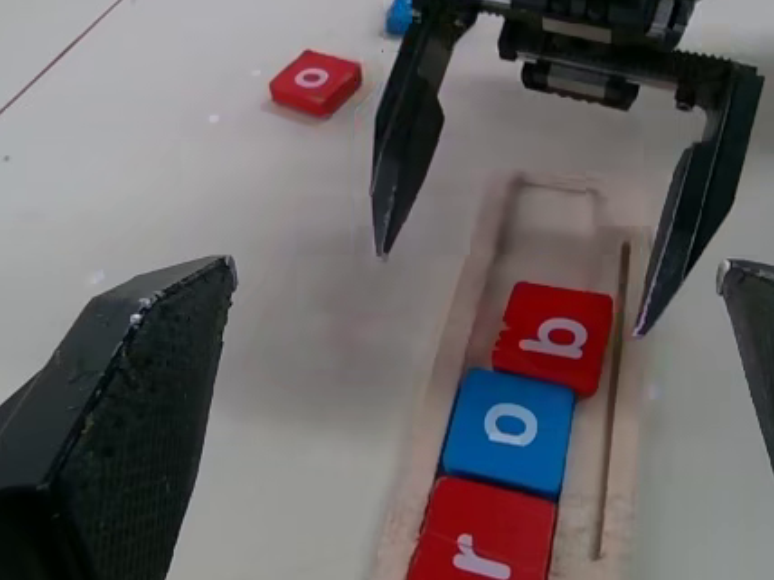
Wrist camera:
Input: Picture-wise, is the small blue square seen at (510, 425) up or down from the wooden tray seen at (547, 230)?
A) down B) up
Output: A)
Input: Is the small blue square seen at (510, 425) under 6 cm across?
A) Yes B) No
Output: A)
Input: To head to the wooden tray seen at (547, 230), should the red letter block seen at (554, 338) move down or up in the image?
A) down B) up
Output: B)
Input: Is the red letter block seen at (554, 338) narrow enough for the fingers, given they open to 5.7 cm?
A) No B) Yes
Output: B)
Input: left or right: which way should the wooden tray seen at (547, 230) move to be centred horizontally in the shot?
A) left B) right
Output: A)
